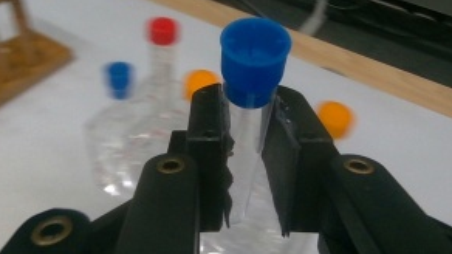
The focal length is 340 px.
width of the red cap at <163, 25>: 0.7 in
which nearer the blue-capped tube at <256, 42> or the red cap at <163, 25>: the blue-capped tube
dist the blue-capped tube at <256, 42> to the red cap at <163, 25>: 6.4 in
